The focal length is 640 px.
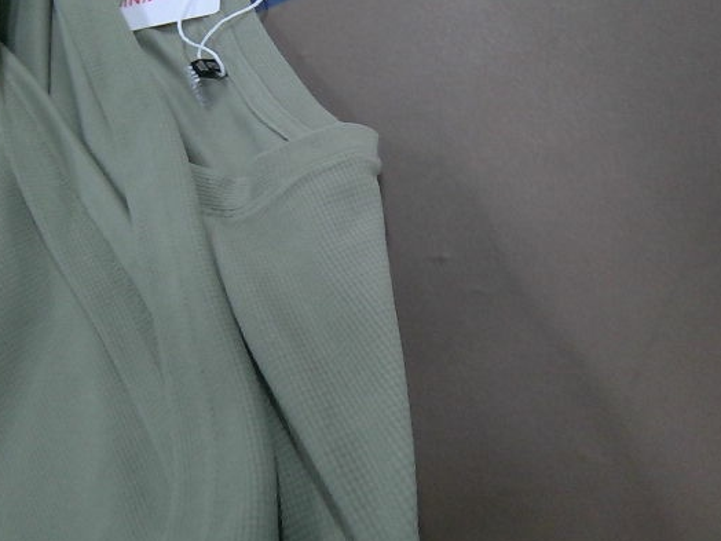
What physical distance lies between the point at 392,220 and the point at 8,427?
0.607ft

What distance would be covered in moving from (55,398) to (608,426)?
22.1 centimetres

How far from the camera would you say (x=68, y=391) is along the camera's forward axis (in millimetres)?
270

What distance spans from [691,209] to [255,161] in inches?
7.06

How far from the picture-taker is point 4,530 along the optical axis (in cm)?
25.8

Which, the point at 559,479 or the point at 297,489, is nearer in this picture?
the point at 297,489

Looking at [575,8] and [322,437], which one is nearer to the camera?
[322,437]

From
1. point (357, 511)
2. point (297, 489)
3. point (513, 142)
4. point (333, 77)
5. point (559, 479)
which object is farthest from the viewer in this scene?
point (333, 77)

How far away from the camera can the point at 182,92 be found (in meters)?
0.306

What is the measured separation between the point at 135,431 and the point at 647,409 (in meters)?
0.194

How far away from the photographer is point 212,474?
0.210 m

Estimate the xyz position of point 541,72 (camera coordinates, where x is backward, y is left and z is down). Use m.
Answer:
(-0.275, -0.078, -0.086)

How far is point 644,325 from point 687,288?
0.021 meters

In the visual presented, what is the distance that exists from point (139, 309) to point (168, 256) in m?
0.029

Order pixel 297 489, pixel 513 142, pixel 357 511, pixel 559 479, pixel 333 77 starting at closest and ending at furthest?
pixel 357 511
pixel 297 489
pixel 559 479
pixel 513 142
pixel 333 77

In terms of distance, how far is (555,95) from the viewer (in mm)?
270

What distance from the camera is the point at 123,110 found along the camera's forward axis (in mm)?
297

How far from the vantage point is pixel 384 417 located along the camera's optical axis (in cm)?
18.6

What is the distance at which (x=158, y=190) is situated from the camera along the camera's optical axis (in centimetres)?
27.3

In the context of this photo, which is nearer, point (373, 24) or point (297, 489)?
point (297, 489)

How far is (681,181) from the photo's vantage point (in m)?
0.248

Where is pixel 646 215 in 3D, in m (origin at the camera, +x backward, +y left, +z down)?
(-0.246, -0.110, -0.021)

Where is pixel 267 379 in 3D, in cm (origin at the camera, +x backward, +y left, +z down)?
(-22.0, 3.2, 3.8)
